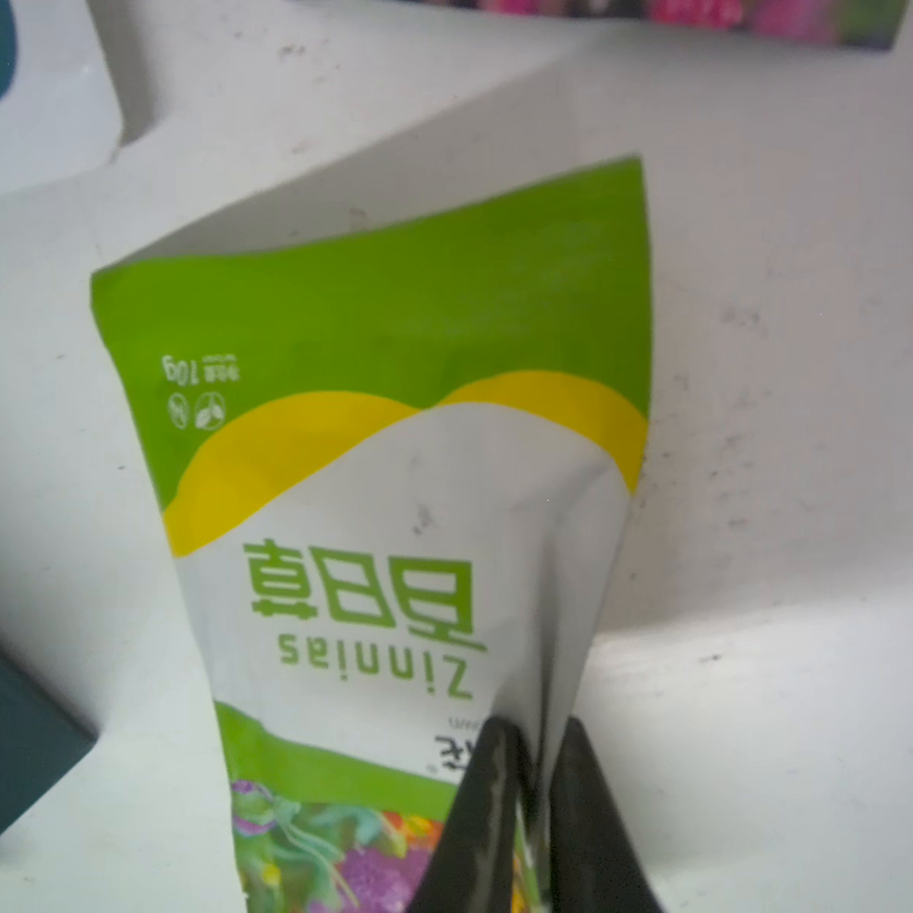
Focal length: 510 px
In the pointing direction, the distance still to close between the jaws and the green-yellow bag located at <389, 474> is 23 mm.
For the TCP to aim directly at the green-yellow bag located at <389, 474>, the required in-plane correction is 26 mm to the left and 41 mm up.
